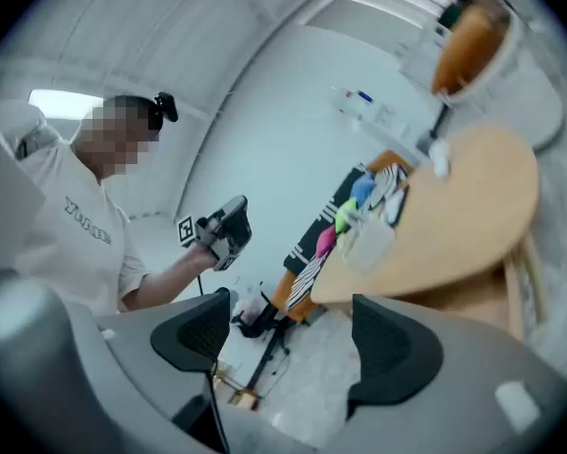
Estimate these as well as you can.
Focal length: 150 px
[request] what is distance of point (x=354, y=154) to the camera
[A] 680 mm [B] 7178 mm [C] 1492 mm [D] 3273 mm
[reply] [C]
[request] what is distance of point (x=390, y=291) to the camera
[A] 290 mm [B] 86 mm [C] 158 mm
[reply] [A]
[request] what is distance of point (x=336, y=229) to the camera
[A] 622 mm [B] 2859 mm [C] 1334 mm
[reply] [C]
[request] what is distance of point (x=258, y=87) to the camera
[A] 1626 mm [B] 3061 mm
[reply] [A]
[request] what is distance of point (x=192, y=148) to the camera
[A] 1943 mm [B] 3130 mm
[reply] [A]
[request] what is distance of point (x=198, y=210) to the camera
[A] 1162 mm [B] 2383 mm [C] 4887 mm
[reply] [B]
